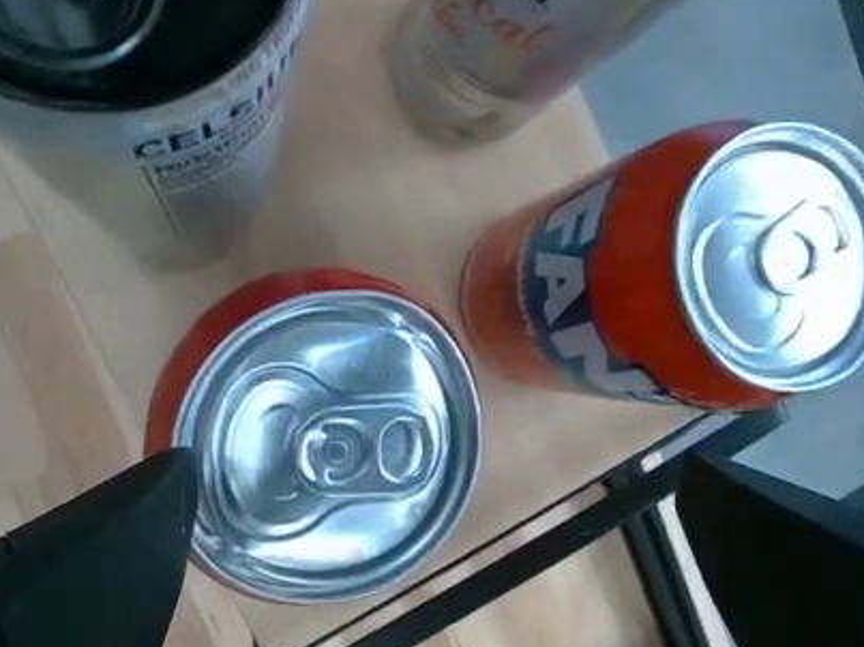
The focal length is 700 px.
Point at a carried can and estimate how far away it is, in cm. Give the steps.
Location: (691, 281)
Edge pixels: (683, 131), (683, 403)
Size in the image = 403 - 131 = 272 px
Actual size ~ 5.8 cm
Distance from the camera = focal length * actual size / size in the image = 700 * 5.8 / 272 = 14.9 cm
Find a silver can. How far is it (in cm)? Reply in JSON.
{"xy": [507, 33], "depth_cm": 17.0}
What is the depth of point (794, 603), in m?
0.081
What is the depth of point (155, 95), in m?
0.083
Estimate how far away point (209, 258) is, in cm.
22.4
